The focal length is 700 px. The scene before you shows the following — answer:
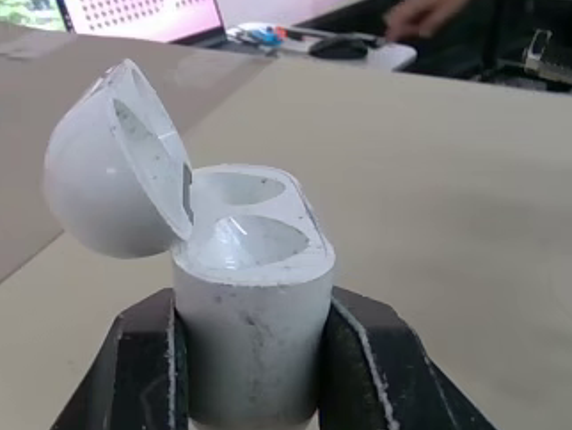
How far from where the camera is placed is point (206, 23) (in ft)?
4.047

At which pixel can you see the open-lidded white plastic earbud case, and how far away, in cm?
(246, 347), 8.2 cm

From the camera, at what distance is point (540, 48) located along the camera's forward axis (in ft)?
0.964

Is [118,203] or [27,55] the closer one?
[118,203]

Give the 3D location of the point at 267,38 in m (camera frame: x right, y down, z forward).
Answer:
(-0.037, -0.316, 1.292)

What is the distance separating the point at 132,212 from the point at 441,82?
62.9 centimetres

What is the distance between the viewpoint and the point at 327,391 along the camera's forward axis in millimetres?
87

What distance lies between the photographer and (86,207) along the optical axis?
73 millimetres

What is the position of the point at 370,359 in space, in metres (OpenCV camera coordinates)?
(0.009, 0.016, 0.076)

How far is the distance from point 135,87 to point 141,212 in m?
0.019

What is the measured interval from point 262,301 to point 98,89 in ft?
0.099

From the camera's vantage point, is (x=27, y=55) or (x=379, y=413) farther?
(x=27, y=55)

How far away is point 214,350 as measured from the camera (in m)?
0.083

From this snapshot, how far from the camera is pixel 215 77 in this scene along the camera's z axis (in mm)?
631

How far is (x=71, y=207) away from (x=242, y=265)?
0.076 ft

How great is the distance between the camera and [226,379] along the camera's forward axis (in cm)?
8.4

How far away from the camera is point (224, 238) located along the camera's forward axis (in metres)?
0.089
